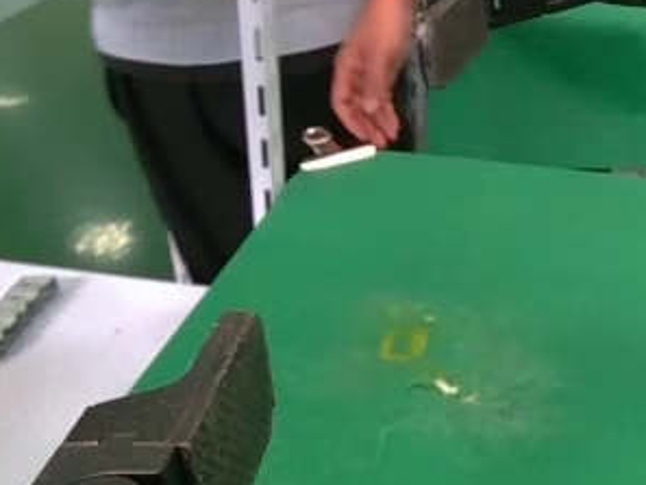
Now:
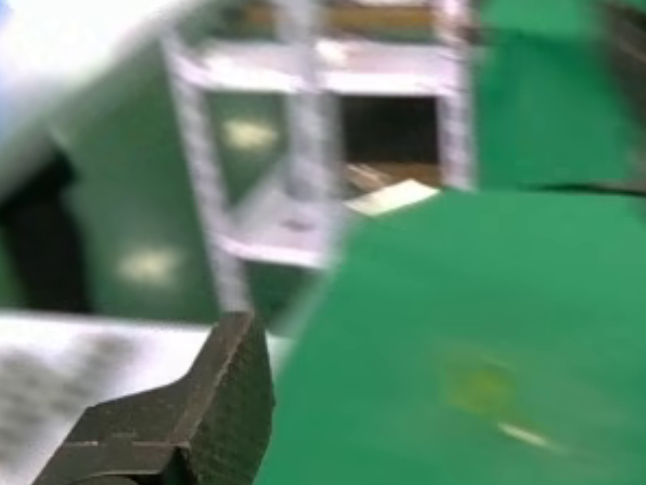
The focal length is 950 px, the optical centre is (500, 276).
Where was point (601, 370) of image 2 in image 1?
[527, 329]
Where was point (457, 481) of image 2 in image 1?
[371, 425]
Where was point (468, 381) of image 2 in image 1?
[393, 332]
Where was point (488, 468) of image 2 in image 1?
[403, 415]
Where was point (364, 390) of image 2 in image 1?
[288, 335]
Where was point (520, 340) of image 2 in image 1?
[450, 296]
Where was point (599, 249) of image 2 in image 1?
[538, 216]
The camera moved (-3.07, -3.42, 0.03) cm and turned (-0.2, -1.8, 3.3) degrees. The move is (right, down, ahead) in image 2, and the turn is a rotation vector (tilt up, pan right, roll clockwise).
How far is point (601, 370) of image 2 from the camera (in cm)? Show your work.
In image 1: (527, 329)
Lens distortion: small
Without the rotation = (527, 329) rotated by (0.2, 1.8, -3.3) degrees = (560, 323)
Disparity in y = 323 - 370 = -47 px
Pixels from centre = 323 - 276 = 47 px
Depth = (focal length × move down - pixels from centre × move ahead) / disparity = (950 × (-3.42) - 47 × 0.03) / (-47) = (-3249 - 1.41) / (-47) = -3250.41 / (-47) = 69.2 cm
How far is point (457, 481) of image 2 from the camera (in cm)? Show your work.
In image 1: (371, 425)
Lens distortion: small
Without the rotation = (371, 425) rotated by (0.2, 1.8, -3.3) degrees = (410, 427)
Disparity in y = 427 - 481 = -54 px
Pixels from centre = 427 - 276 = 151 px
Depth = (focal length × move down - pixels from centre × move ahead) / disparity = (950 × (-3.42) - 151 × 0.03) / (-54) = (-3249 - 4.53) / (-54) = -3253.53 / (-54) = 60.3 cm
